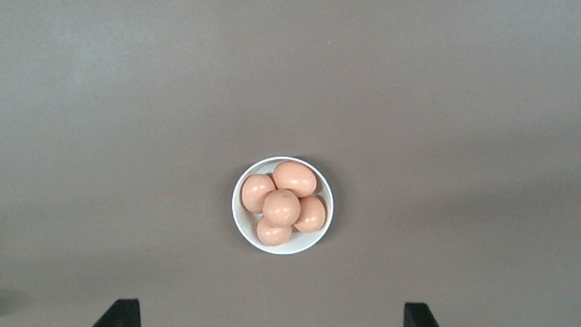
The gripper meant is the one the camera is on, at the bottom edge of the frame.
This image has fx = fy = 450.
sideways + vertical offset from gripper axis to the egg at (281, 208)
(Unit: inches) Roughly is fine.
left by 1 inch, down by 2 inches

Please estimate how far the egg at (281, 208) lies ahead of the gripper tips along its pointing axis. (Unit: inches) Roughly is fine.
13 inches

